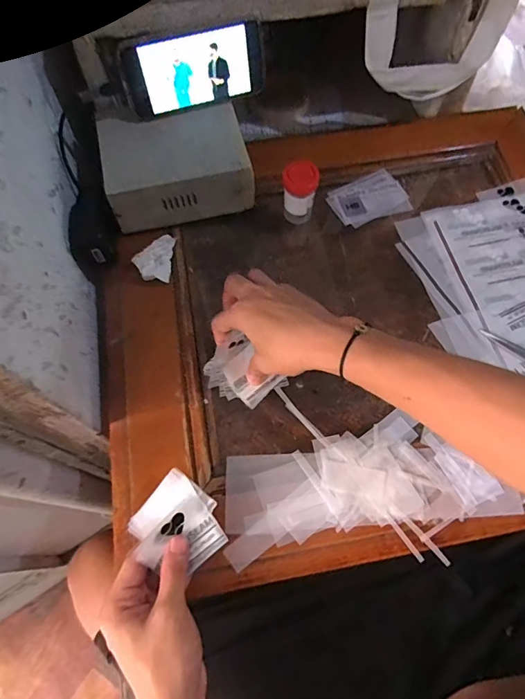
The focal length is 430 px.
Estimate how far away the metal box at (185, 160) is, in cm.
54.6
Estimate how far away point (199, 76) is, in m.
0.51
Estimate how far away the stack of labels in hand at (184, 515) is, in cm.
38.4
